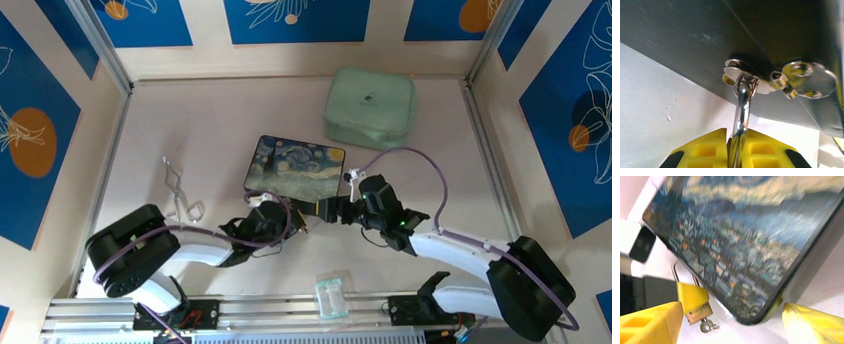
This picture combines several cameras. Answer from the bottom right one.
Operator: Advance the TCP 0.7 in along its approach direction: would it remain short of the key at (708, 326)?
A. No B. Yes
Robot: B
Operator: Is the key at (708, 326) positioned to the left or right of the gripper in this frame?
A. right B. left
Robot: B
